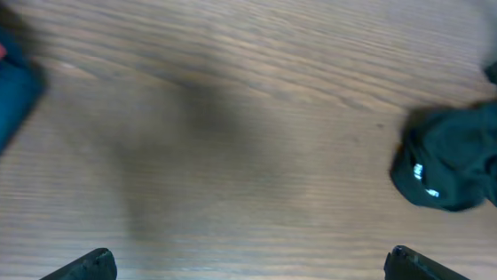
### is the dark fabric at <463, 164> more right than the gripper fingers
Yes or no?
Yes.

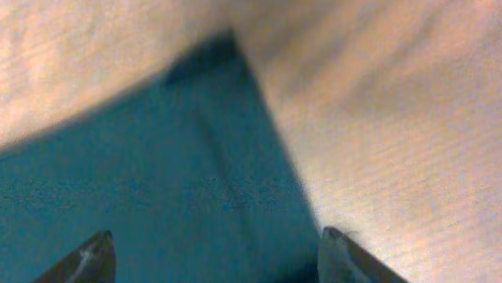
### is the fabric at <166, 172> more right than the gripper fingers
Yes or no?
No.

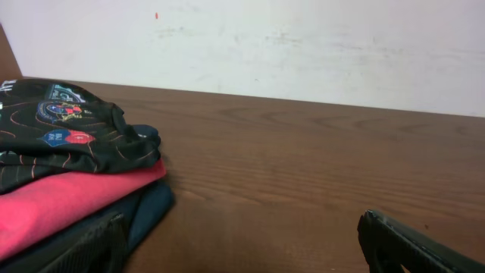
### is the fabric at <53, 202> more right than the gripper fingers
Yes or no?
No.

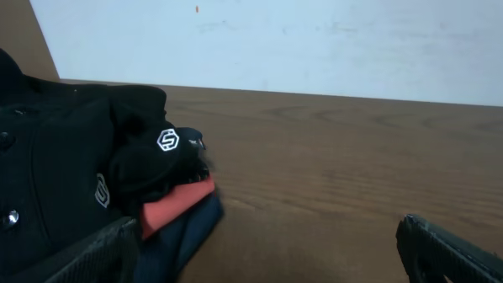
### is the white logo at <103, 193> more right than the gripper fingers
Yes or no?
No.

